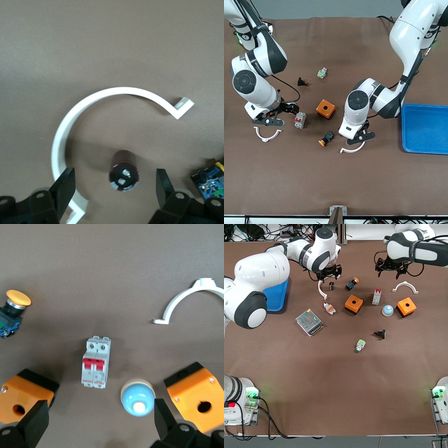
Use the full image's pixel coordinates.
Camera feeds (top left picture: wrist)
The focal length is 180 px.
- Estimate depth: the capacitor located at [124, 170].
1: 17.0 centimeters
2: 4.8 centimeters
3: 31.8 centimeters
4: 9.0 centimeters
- 1: 17.0 centimeters
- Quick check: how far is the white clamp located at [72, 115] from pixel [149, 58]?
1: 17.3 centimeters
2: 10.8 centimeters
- 2: 10.8 centimeters
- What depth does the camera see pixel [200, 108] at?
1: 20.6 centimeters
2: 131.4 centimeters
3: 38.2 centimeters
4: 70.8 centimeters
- 1: 20.6 centimeters
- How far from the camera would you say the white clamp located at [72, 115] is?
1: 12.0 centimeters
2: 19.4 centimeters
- 2: 19.4 centimeters
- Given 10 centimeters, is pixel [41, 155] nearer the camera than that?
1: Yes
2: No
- 2: No
